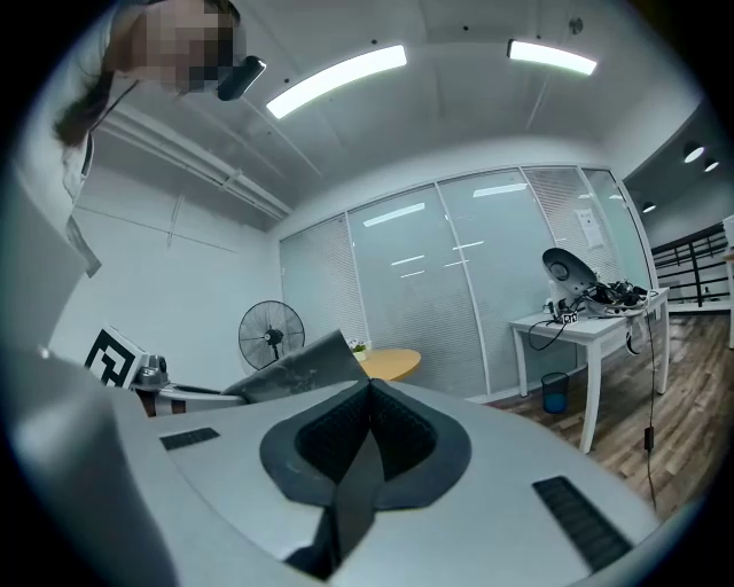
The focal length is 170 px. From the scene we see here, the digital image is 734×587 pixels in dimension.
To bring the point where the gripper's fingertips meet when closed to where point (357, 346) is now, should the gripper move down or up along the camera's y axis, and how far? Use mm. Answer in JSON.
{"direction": "down", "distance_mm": 338}

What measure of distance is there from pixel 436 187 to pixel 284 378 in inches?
85.58

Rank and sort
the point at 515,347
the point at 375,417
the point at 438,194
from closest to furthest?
the point at 375,417 → the point at 515,347 → the point at 438,194

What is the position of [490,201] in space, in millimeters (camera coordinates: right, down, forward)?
(1293, -1020, 1514)

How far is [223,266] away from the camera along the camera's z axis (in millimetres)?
1605

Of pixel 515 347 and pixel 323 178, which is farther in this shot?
pixel 323 178

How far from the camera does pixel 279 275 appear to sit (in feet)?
7.314

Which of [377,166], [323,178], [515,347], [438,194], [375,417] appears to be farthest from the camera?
[323,178]

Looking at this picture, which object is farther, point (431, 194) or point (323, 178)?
point (323, 178)

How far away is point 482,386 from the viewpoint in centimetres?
140.8

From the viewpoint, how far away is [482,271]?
1.504 m

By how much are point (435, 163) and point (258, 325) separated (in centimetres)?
277.9

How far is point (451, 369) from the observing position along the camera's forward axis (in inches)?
59.75

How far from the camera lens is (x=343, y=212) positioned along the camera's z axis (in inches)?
79.02

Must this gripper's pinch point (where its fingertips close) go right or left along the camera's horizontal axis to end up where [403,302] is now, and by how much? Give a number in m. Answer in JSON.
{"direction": "right", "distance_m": 0.331}

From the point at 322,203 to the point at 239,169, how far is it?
110.6cm

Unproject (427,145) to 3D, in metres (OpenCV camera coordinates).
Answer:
(0.735, -1.964, 1.773)

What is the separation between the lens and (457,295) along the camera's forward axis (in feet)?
5.126

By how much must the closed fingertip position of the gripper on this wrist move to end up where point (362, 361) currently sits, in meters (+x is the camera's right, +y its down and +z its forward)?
(-0.053, 0.450, 1.145)

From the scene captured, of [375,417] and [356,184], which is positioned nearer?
[375,417]

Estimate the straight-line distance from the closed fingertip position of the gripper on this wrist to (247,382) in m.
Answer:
0.168

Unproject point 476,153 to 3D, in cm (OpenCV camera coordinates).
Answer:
(131.5, -177.3, 158.3)

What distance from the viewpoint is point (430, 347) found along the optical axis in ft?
5.236

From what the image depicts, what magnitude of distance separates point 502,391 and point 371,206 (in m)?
2.464

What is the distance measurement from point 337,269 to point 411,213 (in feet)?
3.421

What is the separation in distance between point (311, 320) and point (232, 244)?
140.0 cm

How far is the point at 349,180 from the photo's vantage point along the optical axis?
2.046 m
